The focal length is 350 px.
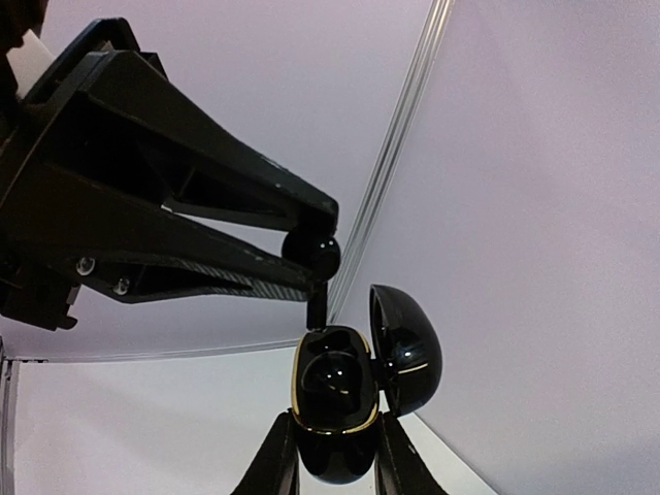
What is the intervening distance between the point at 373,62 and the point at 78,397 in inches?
30.62

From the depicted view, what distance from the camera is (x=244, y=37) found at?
0.463m

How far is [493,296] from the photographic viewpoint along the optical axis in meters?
0.552

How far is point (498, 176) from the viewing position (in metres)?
0.549

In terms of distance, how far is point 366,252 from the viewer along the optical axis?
0.790 meters

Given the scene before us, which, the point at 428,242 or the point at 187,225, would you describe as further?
the point at 428,242

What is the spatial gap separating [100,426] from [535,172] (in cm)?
77.5

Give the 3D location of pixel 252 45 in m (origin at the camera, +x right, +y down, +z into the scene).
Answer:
(-0.123, -0.311, 0.477)

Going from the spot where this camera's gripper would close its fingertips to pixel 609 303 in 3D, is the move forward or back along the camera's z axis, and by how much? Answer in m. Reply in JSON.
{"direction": "forward", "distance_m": 0.302}

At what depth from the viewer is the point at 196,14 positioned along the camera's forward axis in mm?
407

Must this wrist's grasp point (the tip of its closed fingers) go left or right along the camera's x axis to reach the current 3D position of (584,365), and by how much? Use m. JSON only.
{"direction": "right", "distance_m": 0.379}

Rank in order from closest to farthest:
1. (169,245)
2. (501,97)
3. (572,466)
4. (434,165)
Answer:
(169,245)
(572,466)
(501,97)
(434,165)

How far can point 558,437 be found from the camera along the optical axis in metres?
0.427

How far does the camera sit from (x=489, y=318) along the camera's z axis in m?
0.554

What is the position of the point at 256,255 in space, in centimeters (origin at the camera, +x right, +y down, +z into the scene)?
(-1.7, 0.2, 7.8)

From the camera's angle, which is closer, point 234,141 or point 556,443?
point 234,141

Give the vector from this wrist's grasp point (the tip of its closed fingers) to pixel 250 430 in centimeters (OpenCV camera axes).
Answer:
(-13.1, 24.1, 40.7)

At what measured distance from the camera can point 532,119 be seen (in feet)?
1.628

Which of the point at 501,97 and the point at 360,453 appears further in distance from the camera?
the point at 501,97

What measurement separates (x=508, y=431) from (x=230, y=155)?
2.075ft

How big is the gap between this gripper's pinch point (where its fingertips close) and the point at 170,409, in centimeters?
50.4

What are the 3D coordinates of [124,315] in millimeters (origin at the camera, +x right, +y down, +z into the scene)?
(-375, 124, 554)

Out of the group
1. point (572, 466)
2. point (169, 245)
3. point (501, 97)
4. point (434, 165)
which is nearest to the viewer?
point (169, 245)

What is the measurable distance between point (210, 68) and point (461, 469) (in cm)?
80.2

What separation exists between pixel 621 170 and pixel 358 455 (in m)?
0.542

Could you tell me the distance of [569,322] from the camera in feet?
1.455

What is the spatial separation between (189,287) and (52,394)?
0.532 metres
